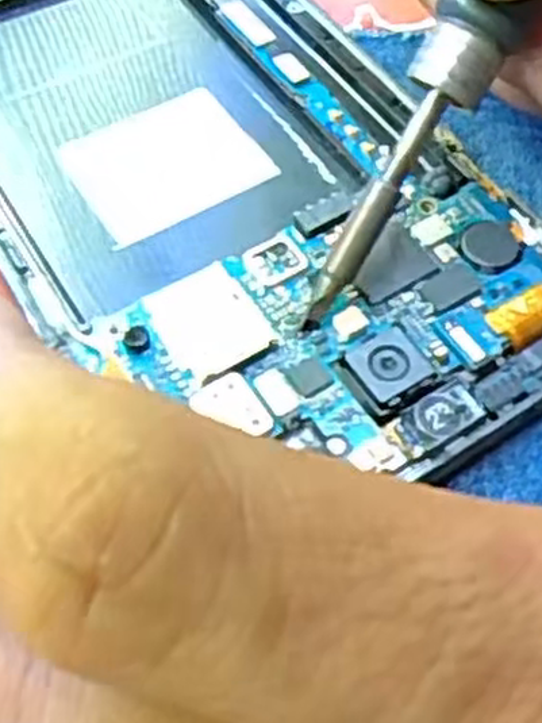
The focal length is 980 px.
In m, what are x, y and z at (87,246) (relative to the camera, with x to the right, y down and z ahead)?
(-0.030, -0.019, 0.159)

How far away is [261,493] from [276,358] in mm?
76

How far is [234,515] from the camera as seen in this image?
0.07 m

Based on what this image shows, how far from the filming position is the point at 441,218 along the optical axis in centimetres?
15.6

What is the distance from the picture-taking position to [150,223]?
0.16 metres

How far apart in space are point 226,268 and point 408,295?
2.9 centimetres

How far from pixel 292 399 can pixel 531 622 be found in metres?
0.07

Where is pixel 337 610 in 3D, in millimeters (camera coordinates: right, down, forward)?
(4, 16, 66)

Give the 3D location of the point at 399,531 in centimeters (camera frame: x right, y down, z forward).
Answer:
(0.9, 1.2, 6.9)

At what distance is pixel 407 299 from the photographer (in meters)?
0.15

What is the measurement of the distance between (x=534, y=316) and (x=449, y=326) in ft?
0.04

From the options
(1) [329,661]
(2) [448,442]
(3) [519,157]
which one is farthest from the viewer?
(3) [519,157]

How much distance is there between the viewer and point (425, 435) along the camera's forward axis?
0.14m

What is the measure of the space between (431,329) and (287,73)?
6.2cm

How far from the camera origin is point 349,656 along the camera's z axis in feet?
0.21

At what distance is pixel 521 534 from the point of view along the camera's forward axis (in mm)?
71

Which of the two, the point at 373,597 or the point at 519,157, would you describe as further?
the point at 519,157

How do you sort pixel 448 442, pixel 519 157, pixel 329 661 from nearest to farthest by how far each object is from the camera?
pixel 329 661 < pixel 448 442 < pixel 519 157

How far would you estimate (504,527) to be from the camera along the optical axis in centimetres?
7.2

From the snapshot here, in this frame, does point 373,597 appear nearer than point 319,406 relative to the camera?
Yes

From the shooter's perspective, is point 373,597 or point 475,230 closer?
point 373,597

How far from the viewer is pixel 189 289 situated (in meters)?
0.15
